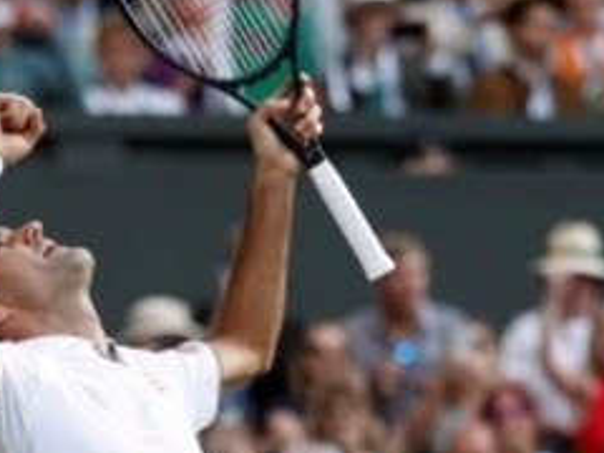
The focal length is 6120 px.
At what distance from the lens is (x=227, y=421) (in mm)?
17756

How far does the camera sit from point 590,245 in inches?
770

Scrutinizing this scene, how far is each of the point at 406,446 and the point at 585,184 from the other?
7.81ft

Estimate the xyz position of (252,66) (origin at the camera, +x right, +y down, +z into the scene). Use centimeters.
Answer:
(-10, -33, 1262)

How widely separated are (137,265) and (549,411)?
1.72m

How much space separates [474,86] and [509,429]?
267 cm

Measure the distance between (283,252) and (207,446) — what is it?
17.6 feet

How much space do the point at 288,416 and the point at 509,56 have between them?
3022mm

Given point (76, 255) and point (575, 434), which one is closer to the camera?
point (76, 255)

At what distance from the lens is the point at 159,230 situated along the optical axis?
19777 mm

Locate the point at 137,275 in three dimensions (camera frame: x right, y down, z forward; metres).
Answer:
(-0.53, 0.16, 19.73)

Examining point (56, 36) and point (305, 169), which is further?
point (56, 36)

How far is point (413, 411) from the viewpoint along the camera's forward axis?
60.0ft

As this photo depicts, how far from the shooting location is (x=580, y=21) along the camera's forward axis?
20.6 m

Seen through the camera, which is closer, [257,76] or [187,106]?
[257,76]

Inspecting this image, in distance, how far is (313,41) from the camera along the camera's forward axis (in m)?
20.2

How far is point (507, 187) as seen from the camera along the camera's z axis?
66.2 feet

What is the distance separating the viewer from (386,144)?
66.0 feet

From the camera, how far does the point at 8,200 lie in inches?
767

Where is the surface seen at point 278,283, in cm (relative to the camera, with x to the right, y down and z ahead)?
(-5, 11, 1227)

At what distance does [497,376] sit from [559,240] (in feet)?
4.16
